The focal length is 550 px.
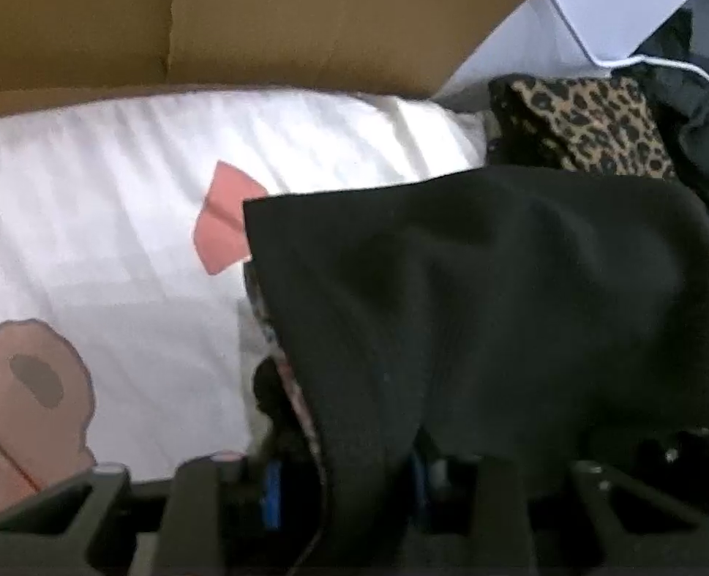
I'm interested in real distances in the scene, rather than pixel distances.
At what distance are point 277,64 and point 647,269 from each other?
0.998ft

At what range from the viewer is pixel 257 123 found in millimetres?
369

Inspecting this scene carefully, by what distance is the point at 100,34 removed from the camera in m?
0.316

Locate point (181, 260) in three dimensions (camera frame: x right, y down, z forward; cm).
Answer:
(-10.6, -1.8, 31.8)

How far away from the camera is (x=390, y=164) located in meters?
0.385

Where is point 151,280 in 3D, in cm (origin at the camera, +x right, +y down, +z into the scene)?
(-12.2, -0.5, 30.7)

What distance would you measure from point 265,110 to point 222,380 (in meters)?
0.199

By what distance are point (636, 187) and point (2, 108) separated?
0.413m

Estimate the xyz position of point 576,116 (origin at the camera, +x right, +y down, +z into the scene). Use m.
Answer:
(0.193, -0.150, 0.423)

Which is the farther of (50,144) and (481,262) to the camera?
(50,144)

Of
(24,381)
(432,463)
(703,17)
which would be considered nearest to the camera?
(432,463)

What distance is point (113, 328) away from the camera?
0.941 ft

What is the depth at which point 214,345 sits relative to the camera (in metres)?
0.305

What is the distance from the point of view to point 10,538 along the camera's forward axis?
6.3 cm

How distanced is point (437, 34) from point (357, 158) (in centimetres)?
11.7

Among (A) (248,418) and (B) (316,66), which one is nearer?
(A) (248,418)

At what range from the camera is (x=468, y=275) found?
17.8 cm

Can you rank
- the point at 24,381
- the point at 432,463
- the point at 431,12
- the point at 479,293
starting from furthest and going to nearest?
1. the point at 431,12
2. the point at 24,381
3. the point at 479,293
4. the point at 432,463

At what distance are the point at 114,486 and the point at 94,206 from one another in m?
0.272

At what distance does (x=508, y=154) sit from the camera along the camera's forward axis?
0.454m

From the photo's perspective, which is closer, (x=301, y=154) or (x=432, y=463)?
(x=432, y=463)

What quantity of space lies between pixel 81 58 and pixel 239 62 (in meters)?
0.120

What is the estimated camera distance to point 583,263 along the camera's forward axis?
0.197 m
